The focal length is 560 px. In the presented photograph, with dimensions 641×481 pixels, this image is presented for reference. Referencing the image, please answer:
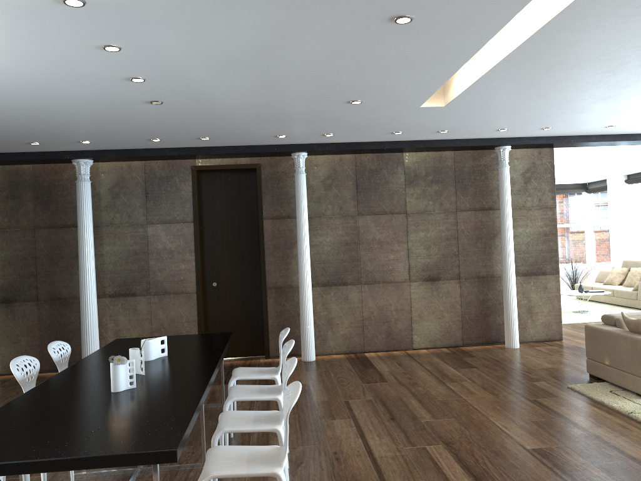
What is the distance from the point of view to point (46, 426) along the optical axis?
114 inches

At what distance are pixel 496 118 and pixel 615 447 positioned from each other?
380 cm

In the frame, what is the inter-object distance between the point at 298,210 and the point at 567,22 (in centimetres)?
462

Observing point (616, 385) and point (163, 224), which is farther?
point (163, 224)

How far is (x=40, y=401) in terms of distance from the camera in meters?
3.40

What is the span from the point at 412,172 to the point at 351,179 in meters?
0.92

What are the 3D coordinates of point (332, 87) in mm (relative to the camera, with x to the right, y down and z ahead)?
(109, -1356, 4937)

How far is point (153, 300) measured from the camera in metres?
7.83

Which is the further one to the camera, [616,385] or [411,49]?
[616,385]

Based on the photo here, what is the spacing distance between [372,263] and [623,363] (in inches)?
139

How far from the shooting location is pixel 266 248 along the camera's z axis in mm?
7969

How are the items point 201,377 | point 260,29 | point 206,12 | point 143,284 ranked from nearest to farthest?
point 206,12 → point 260,29 → point 201,377 → point 143,284

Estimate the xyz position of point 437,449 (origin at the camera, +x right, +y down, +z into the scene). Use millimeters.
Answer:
(894, 1604, 4253)

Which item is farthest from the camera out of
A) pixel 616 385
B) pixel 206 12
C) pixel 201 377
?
pixel 616 385

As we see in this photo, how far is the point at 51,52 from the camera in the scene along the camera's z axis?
377 centimetres

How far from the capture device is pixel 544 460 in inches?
156

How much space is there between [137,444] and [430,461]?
7.58ft

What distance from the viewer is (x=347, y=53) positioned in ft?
13.3

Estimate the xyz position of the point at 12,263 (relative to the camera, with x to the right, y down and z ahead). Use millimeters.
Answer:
(-4261, 316, 7672)

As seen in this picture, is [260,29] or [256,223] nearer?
[260,29]

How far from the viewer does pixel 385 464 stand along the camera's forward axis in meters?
4.02

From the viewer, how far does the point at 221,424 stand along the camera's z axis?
144 inches

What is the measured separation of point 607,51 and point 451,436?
3.27 m
